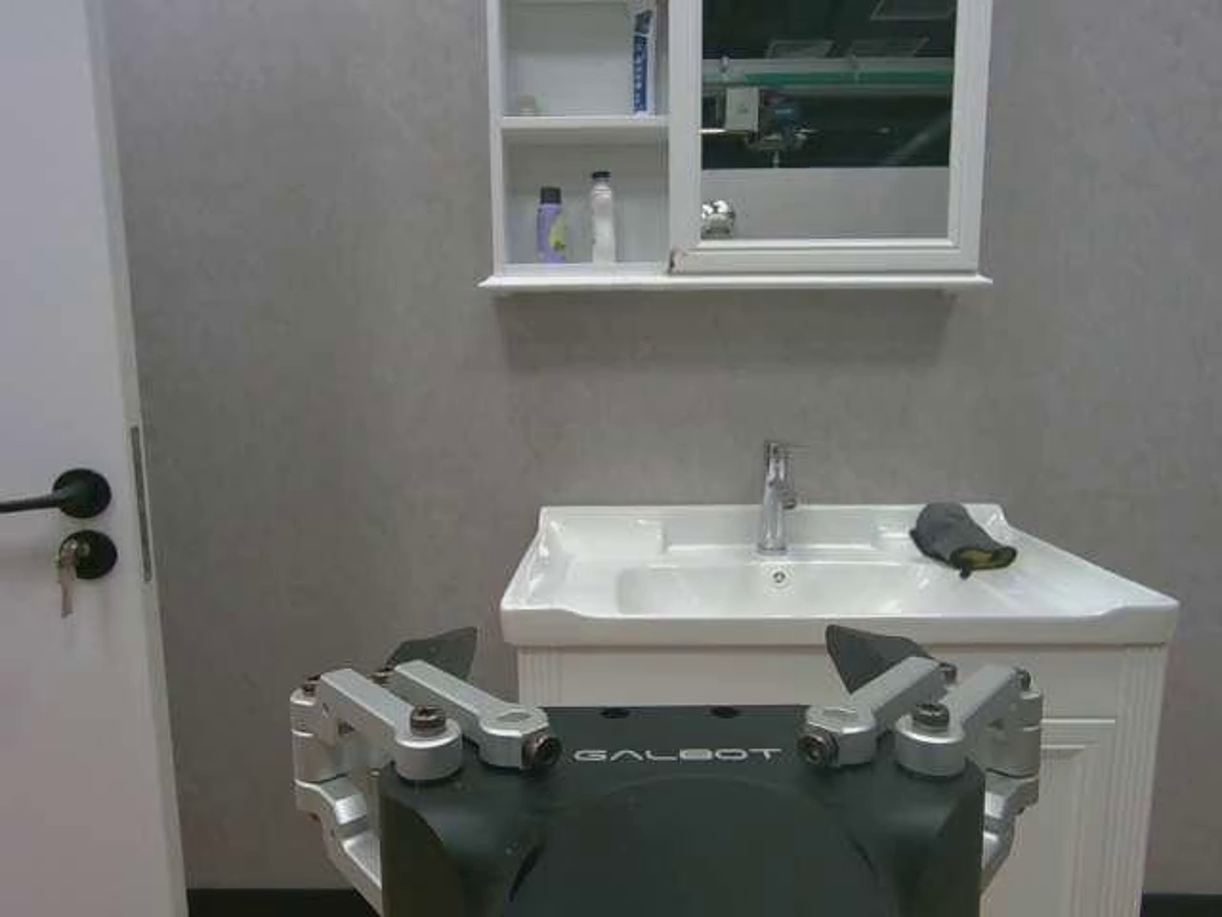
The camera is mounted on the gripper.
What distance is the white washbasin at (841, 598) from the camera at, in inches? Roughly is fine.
Estimated at 45 inches.
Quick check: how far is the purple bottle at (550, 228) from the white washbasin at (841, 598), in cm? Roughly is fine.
The distance is about 71 centimeters.
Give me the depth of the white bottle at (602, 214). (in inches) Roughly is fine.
Roughly 45 inches from the viewpoint.
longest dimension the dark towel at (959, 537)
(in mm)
About 138 millimeters, I think.
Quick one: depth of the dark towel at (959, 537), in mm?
Close to 1142 millimeters.
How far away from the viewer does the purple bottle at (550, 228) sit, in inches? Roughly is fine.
45 inches from the camera.
